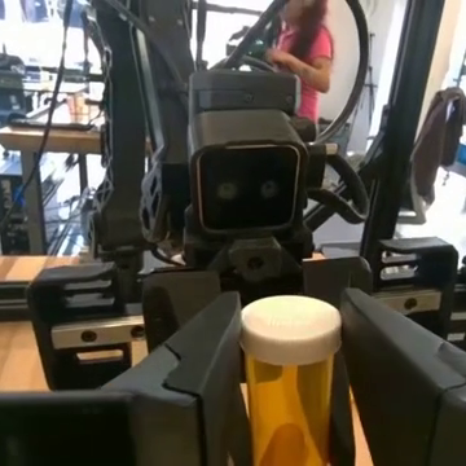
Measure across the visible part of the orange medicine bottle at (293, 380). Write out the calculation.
Actual span ≈ 2.0 cm
Opposite edges: (247, 380), (330, 380)
Span in pixels = 330 − 247 = 83 px
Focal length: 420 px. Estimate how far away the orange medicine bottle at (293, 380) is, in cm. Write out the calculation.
Distance = focal length × actual span / span in pixels = 420 × 2.0 / 83 = 10.1 cm
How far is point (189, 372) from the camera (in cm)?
6.5
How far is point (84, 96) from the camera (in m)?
2.381
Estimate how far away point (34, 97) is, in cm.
339.9
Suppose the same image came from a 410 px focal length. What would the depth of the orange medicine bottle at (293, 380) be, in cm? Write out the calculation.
Distance = focal length × actual span / span in pixels = 410 × 2.0 / 83 = 9.9 cm
